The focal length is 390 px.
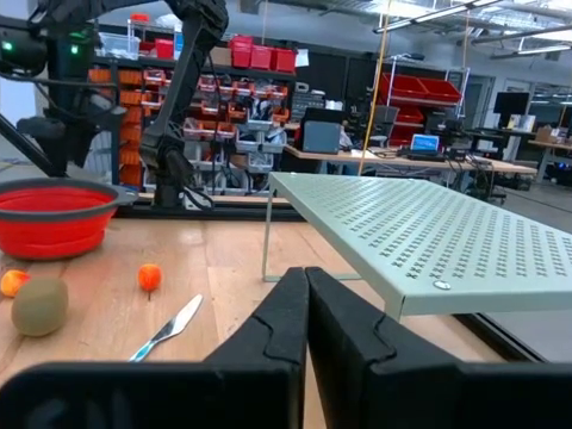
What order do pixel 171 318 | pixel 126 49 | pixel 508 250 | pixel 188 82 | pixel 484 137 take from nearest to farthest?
pixel 508 250
pixel 171 318
pixel 188 82
pixel 126 49
pixel 484 137

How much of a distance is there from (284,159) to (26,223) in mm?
2186

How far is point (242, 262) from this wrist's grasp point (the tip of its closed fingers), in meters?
0.484

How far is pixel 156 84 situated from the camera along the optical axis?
2303 mm

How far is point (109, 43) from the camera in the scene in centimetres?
264.6

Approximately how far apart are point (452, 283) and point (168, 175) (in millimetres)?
593

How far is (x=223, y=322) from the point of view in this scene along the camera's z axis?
0.426m

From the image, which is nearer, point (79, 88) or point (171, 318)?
point (171, 318)

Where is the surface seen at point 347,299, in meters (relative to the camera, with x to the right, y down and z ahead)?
(0.013, 0.018, 0.082)

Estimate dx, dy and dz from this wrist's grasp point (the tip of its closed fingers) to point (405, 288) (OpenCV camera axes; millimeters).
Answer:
(61, 22, 103)

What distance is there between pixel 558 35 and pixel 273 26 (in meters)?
3.780

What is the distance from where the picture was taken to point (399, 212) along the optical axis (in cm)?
37.3

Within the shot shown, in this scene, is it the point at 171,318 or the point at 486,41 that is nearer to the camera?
the point at 171,318

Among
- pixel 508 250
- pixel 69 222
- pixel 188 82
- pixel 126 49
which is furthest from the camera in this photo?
pixel 126 49

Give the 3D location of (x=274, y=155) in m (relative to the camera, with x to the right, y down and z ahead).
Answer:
(-0.075, -0.375, 2.442)

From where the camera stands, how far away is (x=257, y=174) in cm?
247.5

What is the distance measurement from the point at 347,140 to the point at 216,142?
898mm

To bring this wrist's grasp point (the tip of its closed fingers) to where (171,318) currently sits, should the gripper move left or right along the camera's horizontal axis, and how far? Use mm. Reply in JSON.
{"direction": "left", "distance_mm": 133}

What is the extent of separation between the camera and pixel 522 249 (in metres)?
0.302

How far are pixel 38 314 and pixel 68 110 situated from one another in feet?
1.153

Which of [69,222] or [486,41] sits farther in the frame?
[486,41]

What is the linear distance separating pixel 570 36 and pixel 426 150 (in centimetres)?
412.7

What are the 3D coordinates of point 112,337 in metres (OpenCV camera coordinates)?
(-0.175, 0.125, 0.376)

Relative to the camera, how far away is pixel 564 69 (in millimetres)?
5385

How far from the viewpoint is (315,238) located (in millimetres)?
728

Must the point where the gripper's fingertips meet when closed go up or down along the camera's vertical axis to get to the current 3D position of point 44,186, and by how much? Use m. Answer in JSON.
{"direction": "up", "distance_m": 0.064}

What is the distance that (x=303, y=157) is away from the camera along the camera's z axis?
2.334 m
